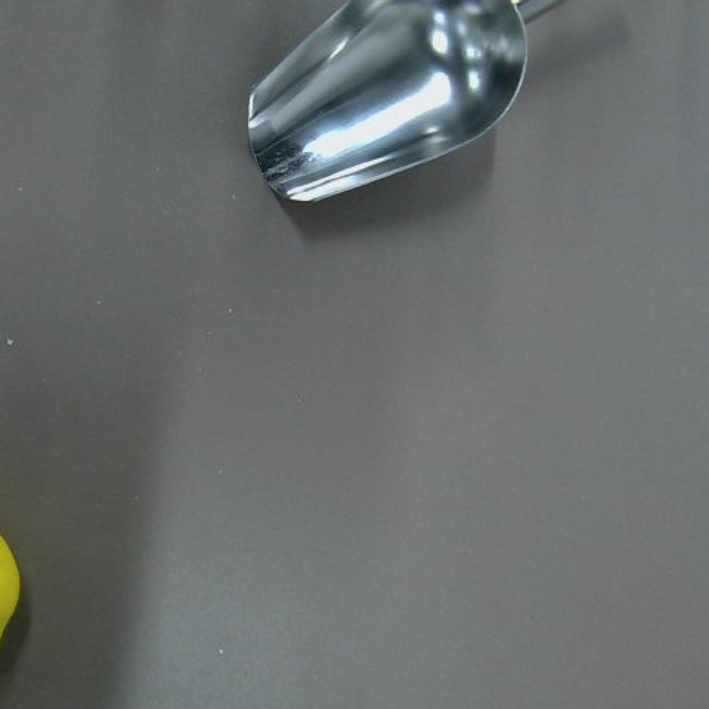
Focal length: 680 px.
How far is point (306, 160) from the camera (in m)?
0.364
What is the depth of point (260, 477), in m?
0.370
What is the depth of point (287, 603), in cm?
36.8
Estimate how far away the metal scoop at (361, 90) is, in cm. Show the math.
Real span ≈ 14.7 cm
Edge pixels: (250, 132), (525, 30)
Span in the image = √((525 − 250)² + (132 − 30)²) = 293 px
Distance from the camera = focal length × real span / span in the image = 680 × 14.7 / 293 = 34.1 cm
